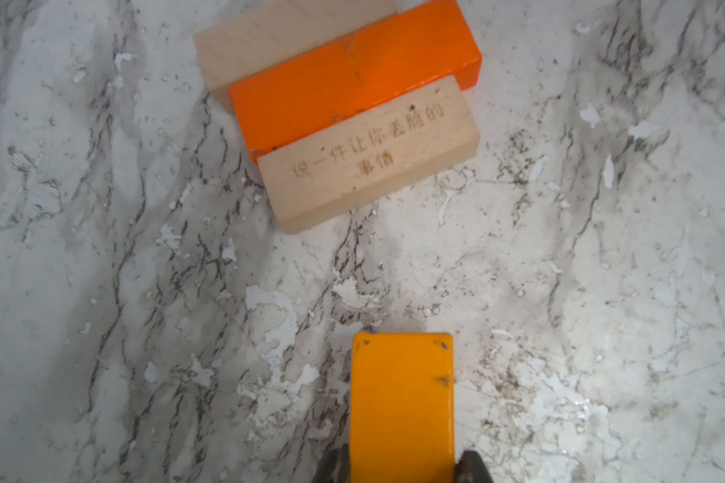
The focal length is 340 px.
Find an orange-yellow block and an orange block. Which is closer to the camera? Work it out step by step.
Orange-yellow block: pixel (402, 365), depth ~ 8.8 cm
Orange block: pixel (418, 46), depth ~ 12.4 cm
Depths: 8.8 < 12.4
Closer: orange-yellow block
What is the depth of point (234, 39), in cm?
12.8
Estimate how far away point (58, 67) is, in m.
0.147
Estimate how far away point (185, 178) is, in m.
0.137
